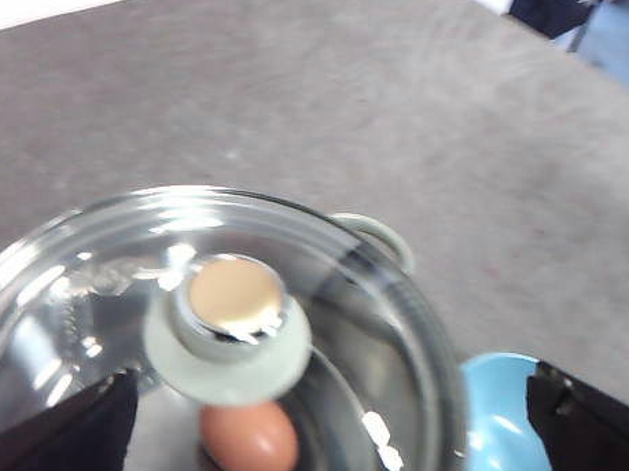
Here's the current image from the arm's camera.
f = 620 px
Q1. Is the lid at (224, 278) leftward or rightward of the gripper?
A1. Left

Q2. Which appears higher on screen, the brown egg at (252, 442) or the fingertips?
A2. The fingertips

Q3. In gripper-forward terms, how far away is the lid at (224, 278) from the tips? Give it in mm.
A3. 127 mm

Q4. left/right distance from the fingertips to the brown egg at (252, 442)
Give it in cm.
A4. Left by 4.4 cm

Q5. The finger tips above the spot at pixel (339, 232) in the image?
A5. No

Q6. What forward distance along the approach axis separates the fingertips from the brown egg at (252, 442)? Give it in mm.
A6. 161 mm

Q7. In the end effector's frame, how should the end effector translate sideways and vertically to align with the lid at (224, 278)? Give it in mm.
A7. Left by 46 mm / down by 27 mm

